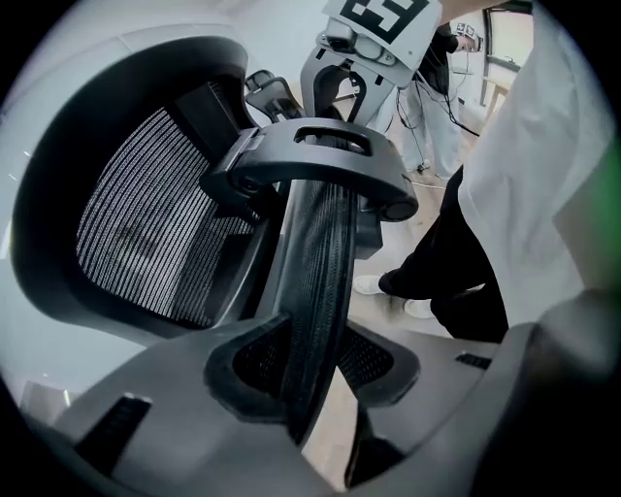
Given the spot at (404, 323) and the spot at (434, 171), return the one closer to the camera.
the spot at (404, 323)
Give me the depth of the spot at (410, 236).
31.9 in
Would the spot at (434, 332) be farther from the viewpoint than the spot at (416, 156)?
no
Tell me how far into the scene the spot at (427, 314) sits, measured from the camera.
23.8 in
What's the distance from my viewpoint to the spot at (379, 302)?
29.3 in
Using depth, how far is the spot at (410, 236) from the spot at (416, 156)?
28.3 in
